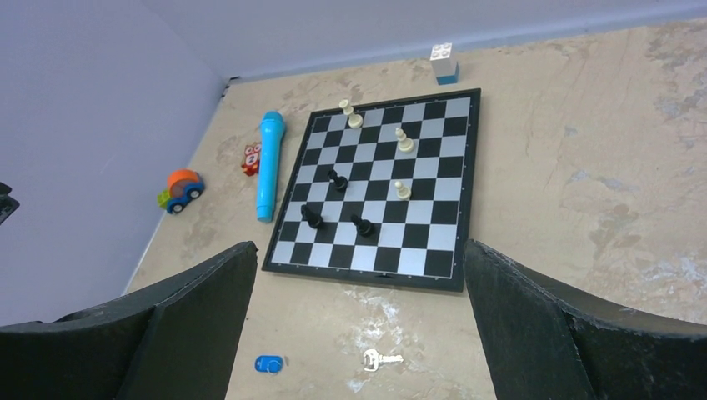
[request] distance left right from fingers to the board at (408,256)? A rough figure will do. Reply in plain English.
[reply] Measured left/right from the fingertips, the board at (408,256) sits 3 inches to the right.
